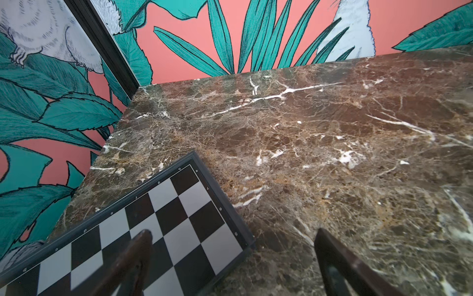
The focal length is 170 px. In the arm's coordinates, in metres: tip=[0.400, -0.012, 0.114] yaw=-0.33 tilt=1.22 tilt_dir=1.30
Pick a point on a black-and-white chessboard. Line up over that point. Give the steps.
Black-and-white chessboard: pixel (153, 225)
Going straight down, the gripper lands at: (244, 268)
Error right in the picture ≈ -0.088 m
Error up in the picture ≈ 0.030 m
Picture right, in the arm's axes = (cos(yaw), sin(yaw)) = (cos(-0.33), sin(-0.33)) = (0.946, -0.324)
Picture up, in the arm's axes = (-sin(yaw), cos(yaw)) = (0.324, 0.946)
Move = error right × picture right + error up × picture up = -0.088 × (0.946, -0.324) + 0.030 × (0.324, 0.946) = (-0.074, 0.057) m
New position = tip + move = (0.400, -0.012) + (-0.074, 0.057) = (0.326, 0.045) m
Length of the move = √((-0.074)² + 0.057²) = 0.093 m
Lined up before moving (within 0.02 m)? 0.093 ≥ 0.02, so no
